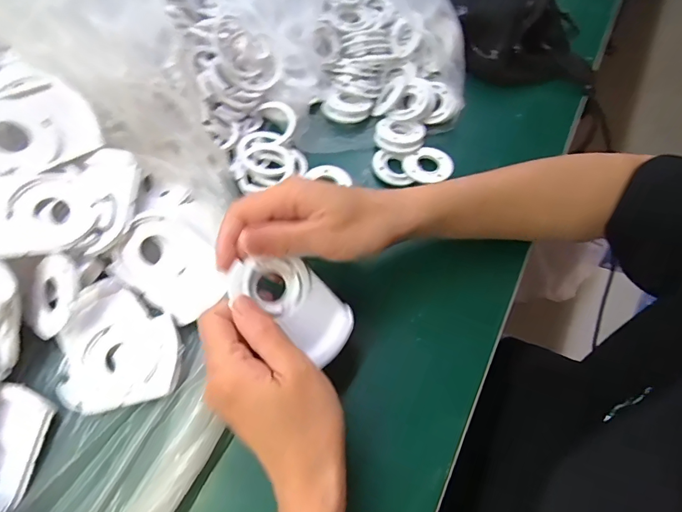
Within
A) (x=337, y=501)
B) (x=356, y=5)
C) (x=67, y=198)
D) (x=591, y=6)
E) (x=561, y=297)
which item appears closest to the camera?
(x=337, y=501)

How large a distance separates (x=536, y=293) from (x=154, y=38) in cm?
100.2

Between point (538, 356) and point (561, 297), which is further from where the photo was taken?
point (561, 297)

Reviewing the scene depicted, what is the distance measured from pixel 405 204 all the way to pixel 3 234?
26.8cm

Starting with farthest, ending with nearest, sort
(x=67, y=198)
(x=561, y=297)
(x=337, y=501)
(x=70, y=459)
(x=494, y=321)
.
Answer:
(x=561, y=297) > (x=494, y=321) > (x=67, y=198) > (x=70, y=459) > (x=337, y=501)

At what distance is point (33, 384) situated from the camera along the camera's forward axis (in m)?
0.323

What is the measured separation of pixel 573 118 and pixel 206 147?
1.403ft

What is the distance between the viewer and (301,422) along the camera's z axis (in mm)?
241

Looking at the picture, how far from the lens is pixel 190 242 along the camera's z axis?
0.343m

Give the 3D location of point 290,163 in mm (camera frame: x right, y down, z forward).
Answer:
(-45, -83, 400)

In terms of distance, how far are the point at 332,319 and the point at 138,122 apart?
0.213m

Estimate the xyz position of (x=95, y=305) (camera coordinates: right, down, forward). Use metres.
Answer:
(-0.178, 0.036, 0.331)

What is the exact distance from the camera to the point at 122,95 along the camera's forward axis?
337 millimetres

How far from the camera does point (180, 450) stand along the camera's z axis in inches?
11.27

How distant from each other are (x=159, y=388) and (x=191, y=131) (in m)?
0.198

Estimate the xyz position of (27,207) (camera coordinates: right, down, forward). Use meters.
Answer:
(-0.215, -0.033, 0.315)

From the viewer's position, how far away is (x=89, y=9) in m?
0.353

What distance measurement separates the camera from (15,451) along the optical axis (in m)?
0.294

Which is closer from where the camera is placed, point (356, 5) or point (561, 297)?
point (356, 5)

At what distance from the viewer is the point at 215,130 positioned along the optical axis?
1.336ft

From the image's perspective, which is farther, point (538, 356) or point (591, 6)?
point (591, 6)

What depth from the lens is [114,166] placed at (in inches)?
13.72

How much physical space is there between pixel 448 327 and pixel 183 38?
355 millimetres
